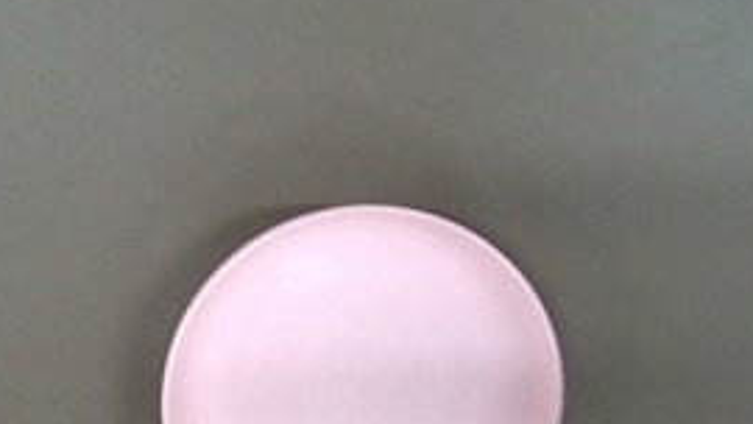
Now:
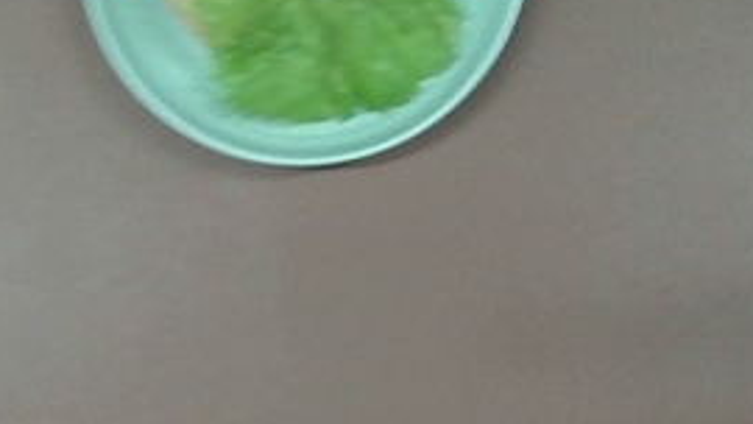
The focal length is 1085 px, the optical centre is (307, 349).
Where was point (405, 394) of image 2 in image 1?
[555, 188]
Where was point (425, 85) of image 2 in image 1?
out of view
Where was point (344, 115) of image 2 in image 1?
out of view
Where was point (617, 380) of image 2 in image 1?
[738, 202]
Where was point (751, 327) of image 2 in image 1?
out of view
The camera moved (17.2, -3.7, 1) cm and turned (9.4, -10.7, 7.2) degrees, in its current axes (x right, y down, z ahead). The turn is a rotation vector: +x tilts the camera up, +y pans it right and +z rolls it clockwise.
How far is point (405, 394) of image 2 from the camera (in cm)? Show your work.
In image 1: (555, 188)
Lens distortion: small
Without the rotation = (555, 188) rotated by (-9.4, 10.7, -7.2) degrees = (763, 319)
Disparity in x = 763 − 405 = 358 px
Pixels from centre = 763 − 307 = 456 px
Depth = (focal length × move right − pixels from centre × move ahead) ÷ disparity = (1085 × 17.2 − 456 × 1) ÷ 358 = (18662 − 456) ÷ 358 = 18206 ÷ 358 = 50.9 cm
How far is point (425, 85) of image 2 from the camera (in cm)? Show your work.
In image 1: out of view, so can't triangulate
Depth by eye ≈ 48.6 cm
